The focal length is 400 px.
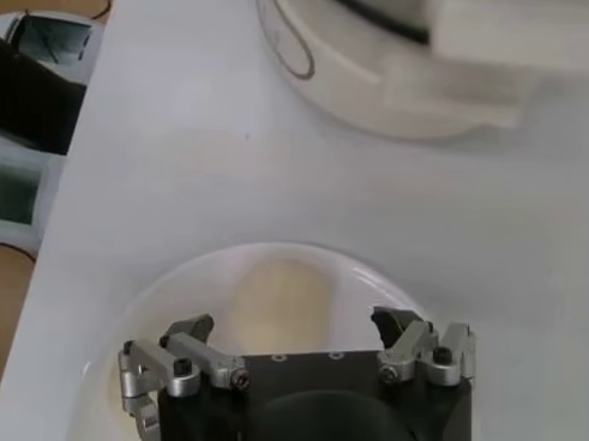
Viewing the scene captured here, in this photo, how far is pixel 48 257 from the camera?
0.329 m

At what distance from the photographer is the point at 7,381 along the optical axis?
1.004 feet

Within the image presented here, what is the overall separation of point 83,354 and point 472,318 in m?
0.330

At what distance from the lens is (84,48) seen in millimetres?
945

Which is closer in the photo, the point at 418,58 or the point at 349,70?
the point at 418,58

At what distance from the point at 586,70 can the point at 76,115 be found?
3.100 ft

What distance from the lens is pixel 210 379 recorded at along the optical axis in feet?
0.483

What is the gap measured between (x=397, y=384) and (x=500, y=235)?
266mm

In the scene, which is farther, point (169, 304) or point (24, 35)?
point (24, 35)

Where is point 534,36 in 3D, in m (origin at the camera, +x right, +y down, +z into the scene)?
(0.104, -0.080, 0.178)

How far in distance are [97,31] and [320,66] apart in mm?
883

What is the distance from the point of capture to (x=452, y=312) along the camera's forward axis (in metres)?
0.348

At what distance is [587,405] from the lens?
34.0 cm

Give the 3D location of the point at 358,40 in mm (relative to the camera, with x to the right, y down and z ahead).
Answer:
(41, -116, 259)

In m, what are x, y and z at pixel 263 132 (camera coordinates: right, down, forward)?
(-0.029, -0.082, 0.371)

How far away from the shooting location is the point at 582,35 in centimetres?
18.0

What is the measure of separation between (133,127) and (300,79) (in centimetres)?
15.9

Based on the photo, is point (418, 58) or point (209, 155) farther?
point (209, 155)

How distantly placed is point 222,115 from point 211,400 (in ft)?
0.940

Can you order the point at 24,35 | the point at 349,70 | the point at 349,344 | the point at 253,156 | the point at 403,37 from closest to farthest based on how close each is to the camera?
the point at 403,37 → the point at 349,70 → the point at 349,344 → the point at 253,156 → the point at 24,35

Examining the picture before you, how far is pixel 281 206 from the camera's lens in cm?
35.7

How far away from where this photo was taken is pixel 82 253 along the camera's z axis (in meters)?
0.333

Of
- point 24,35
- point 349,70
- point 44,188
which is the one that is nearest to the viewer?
point 349,70
